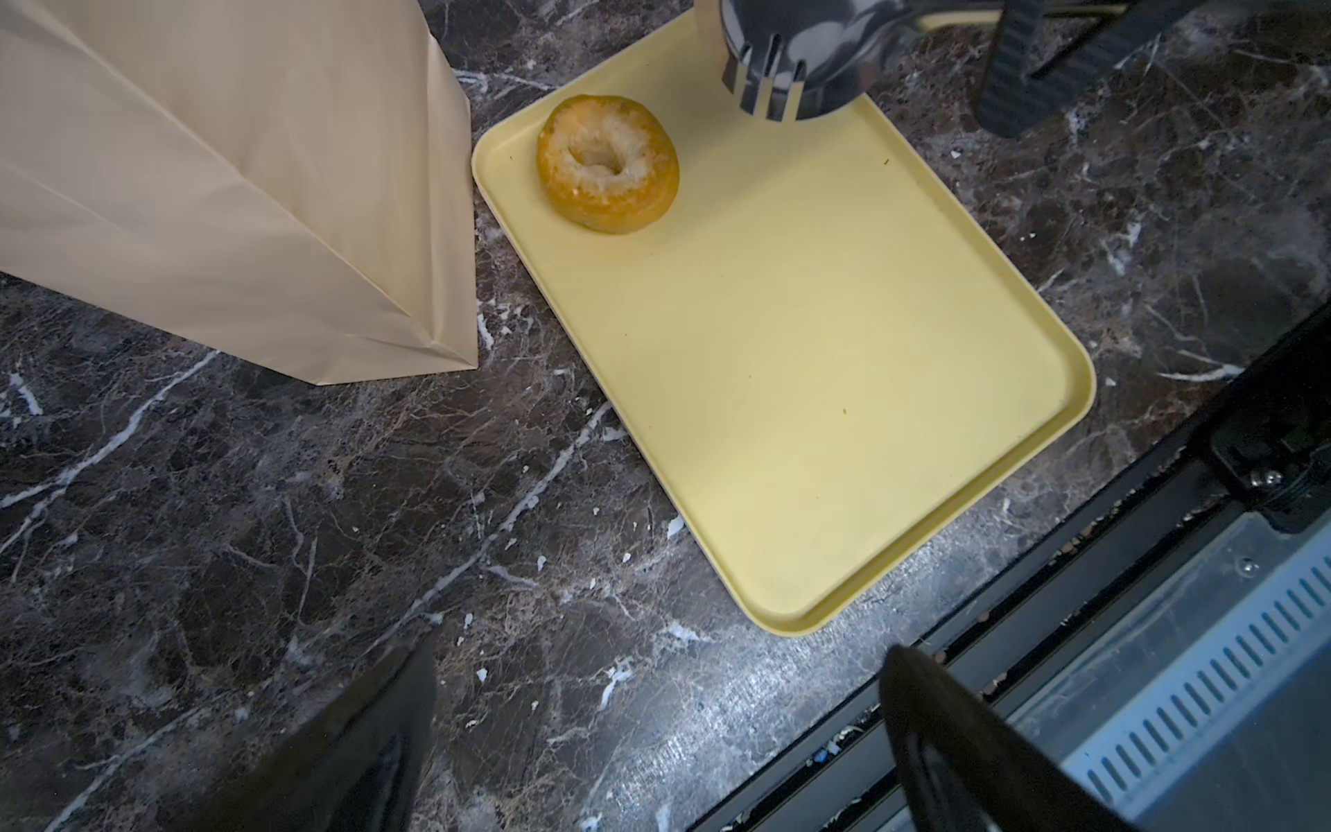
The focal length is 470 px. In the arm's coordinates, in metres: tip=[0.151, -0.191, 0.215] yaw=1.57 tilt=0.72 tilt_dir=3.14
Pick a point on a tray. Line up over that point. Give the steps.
Tray: at (834, 365)
Where the gripper would land: (656, 576)
Error right in the image ≈ 0.120 m
Error up in the image ≈ 0.127 m
Image right, in the arm's axes = (cos(yaw), sin(yaw)) = (cos(1.57), sin(1.57)) = (0.001, 1.000)
Image up, in the arm's axes = (-sin(yaw), cos(yaw)) = (-1.000, 0.001)
Move = error right × image right + error up × image up = 0.120 × (0.001, 1.000) + 0.127 × (-1.000, 0.001) = (-0.127, 0.120) m
Target = tip + move = (0.151, -0.191) + (-0.127, 0.120) = (0.024, -0.071) m
Length of the move = √((-0.127)² + 0.120²) = 0.175 m
Lined up already (within 0.02 m)? 0.175 ≥ 0.02, so no
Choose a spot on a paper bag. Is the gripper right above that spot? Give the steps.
Paper bag: at (238, 145)
Where the gripper would land: (656, 576)
Error right in the image ≈ -0.130 m
Error up in the image ≈ 0.134 m
Image right, in the arm's axes = (cos(yaw), sin(yaw)) = (cos(1.57), sin(1.57)) = (0.001, 1.000)
Image up, in the arm's axes = (-sin(yaw), cos(yaw)) = (-1.000, 0.001)
Move = error right × image right + error up × image up = -0.130 × (0.001, 1.000) + 0.134 × (-1.000, 0.001) = (-0.134, -0.130) m
Target = tip + move = (0.151, -0.191) + (-0.134, -0.130) = (0.017, -0.321) m
Length of the move = √((-0.134)² + (-0.130)²) = 0.187 m
Lined up (within 0.02 m)? 0.187 ≥ 0.02, so no
